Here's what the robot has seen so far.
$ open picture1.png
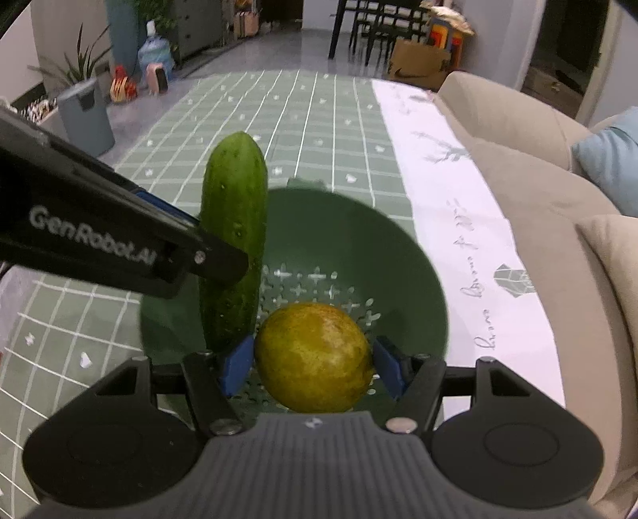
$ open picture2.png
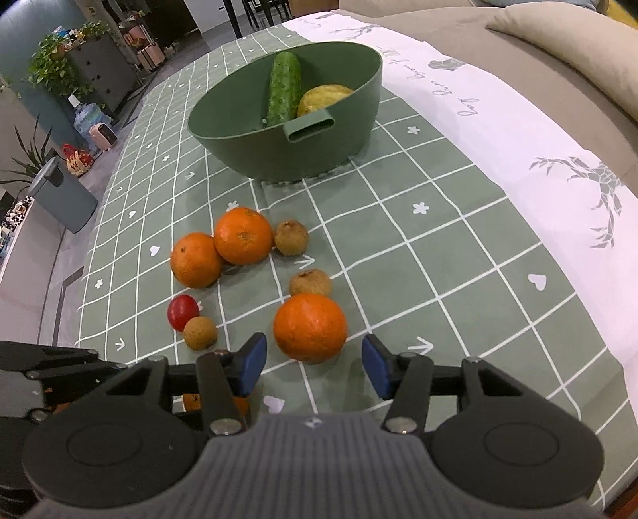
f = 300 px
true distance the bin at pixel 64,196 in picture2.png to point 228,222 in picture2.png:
155.0 centimeters
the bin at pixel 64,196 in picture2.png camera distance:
109.7 centimeters
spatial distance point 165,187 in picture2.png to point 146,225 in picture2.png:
6.1 centimeters
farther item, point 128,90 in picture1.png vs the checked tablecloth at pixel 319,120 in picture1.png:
point 128,90 in picture1.png
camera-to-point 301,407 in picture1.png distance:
12.7 centimeters
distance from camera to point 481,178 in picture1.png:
41.8 centimeters
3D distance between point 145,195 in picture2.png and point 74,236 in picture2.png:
142.8 centimeters
